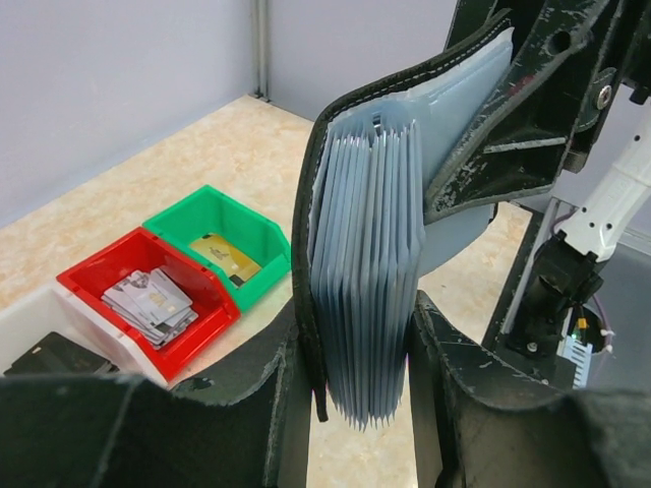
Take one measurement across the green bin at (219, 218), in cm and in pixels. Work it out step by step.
Physical size ≈ 18.8 cm
Opposite edges: (181, 200), (277, 284)
Apparent size = √((277 − 181)² + (284 − 200)²) = 128 px
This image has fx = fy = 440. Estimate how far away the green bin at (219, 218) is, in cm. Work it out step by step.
Distance from the camera = focal length × physical size / apparent size = 440 × 18.8 / 128 = 64.6 cm
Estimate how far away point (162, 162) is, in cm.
82.3
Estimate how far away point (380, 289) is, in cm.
10.5
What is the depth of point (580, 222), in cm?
55.6
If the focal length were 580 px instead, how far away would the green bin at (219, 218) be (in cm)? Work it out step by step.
Distance from the camera = focal length × physical size / apparent size = 580 × 18.8 / 128 = 85.2 cm
